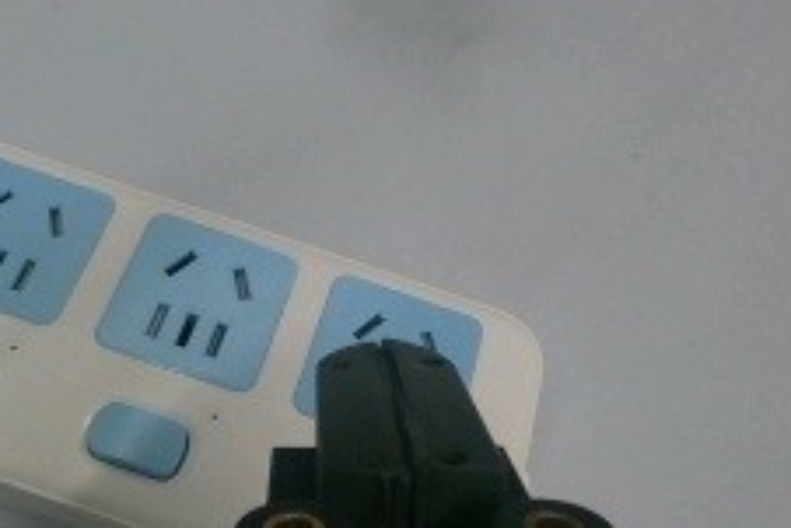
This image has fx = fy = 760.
Q: How far should the jaws open to grab the blue switch at pixel (134, 438)? Roughly is fine.
A: roughly 11 millimeters
Q: Based on this photo, what's the distance between the blue switch at pixel (134, 438) and the power strip at pixel (36, 330)? Roughly is fine.
A: roughly 31 millimeters
Q: Measure the blue switch at pixel (134, 438) for me, longest side. Roughly is fine.
A: roughly 19 millimeters
